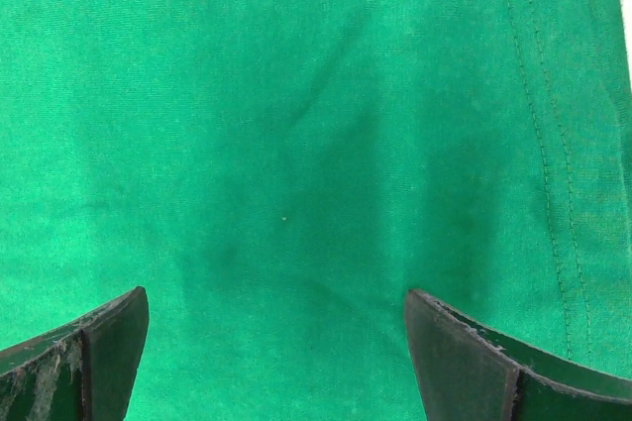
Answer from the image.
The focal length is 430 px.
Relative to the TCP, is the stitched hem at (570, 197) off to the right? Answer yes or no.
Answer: yes
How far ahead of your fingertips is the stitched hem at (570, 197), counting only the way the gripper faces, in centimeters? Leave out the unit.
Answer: 1.7
